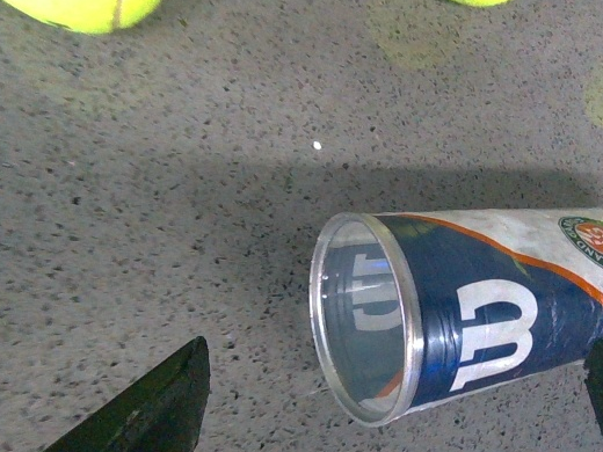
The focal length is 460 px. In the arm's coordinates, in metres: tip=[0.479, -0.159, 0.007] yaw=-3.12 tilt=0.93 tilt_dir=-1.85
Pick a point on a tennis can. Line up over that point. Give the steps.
Tennis can: pixel (438, 307)
Going straight down, the gripper lands at: (281, 387)
Offset right in the picture ≈ 0.026 m
Offset up in the picture ≈ 0.019 m
Picture right, in the arm's axes = (cos(yaw), sin(yaw)) = (cos(-3.12), sin(-3.12)) = (-1.000, -0.022)
Picture up, in the arm's axes = (-sin(yaw), cos(yaw)) = (0.022, -1.000)
Move = offset right × picture right + offset up × picture up = 0.026 × (-1.000, -0.022) + 0.019 × (0.022, -1.000) = (-0.026, -0.020) m
Goal = tip + move = (0.479, -0.159) + (-0.026, -0.020) = (0.453, -0.179) m
Distance to move = √((-0.026)² + (-0.020)²) = 0.033 m
Lined up to begin with (within 0.02 m)? 0.033 ≥ 0.02, so no
